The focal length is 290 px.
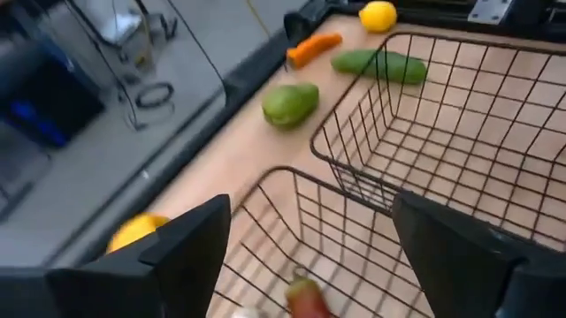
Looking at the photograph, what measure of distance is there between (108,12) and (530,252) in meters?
3.843

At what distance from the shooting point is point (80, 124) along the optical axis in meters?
2.250

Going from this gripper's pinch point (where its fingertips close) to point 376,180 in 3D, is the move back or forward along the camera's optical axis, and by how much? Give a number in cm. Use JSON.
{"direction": "forward", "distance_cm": 14.5}

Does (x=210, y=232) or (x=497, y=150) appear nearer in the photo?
(x=210, y=232)

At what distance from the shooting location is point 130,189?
1732 millimetres

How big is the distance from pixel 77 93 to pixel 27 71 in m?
0.307

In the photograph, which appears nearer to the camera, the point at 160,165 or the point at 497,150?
the point at 497,150

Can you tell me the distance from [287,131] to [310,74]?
0.146 meters

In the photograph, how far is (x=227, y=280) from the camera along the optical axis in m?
0.359

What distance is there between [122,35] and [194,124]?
1.579 metres

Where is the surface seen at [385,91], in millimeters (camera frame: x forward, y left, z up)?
(482, -168, 119)

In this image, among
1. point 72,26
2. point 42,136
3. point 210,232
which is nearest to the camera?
point 210,232

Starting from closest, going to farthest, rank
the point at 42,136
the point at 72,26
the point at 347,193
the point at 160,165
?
the point at 347,193
the point at 160,165
the point at 42,136
the point at 72,26

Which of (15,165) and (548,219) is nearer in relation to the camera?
(548,219)

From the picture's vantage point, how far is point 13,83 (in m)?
1.872

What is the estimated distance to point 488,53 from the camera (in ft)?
1.561

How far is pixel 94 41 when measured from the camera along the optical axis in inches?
114.78

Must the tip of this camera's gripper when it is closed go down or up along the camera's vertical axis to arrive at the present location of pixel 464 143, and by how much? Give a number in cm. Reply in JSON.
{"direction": "up", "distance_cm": 4.5}

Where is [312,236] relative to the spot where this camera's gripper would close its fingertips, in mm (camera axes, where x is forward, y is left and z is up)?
(258, -25, -76)

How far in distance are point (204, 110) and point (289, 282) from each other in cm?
181.8

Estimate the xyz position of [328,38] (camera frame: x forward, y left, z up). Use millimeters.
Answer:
(585, -89, 254)

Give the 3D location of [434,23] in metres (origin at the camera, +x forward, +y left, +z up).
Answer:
(0.550, -0.290, 0.269)

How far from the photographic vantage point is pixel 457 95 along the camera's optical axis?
17.33 inches

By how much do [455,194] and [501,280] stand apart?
1.105 feet

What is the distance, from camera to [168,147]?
1.857 metres

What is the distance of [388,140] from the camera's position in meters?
0.424

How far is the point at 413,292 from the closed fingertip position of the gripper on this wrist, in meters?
0.262
